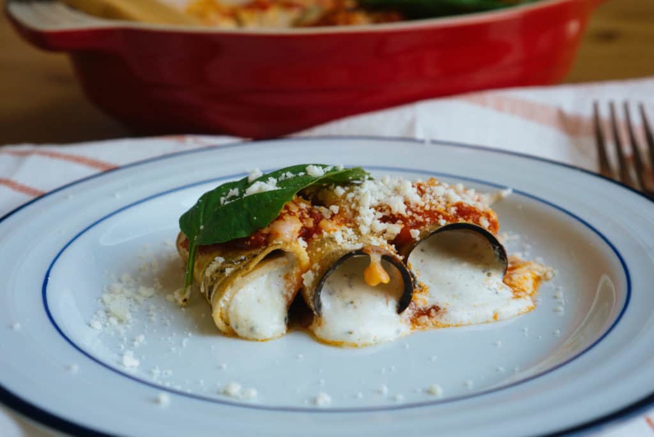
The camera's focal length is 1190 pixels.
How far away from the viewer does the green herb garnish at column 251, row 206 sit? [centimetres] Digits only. 41.0
